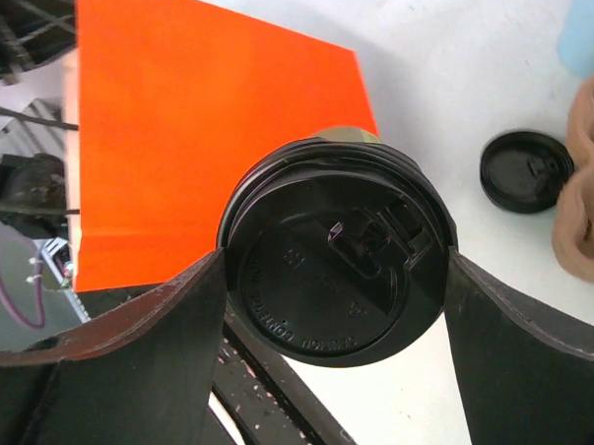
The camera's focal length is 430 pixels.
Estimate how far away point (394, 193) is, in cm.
13.5
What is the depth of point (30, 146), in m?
0.689
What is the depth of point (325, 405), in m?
0.440
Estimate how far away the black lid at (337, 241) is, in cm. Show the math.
Real size ≈ 8.2 cm
Endpoints: (327, 367), (346, 142)
Size in the image = sqrt((346 - 327)^2 + (367 - 142)^2) = 226 px
Depth = focal length * real size / size in the image = 430 * 8.2 / 226 = 15.6 cm
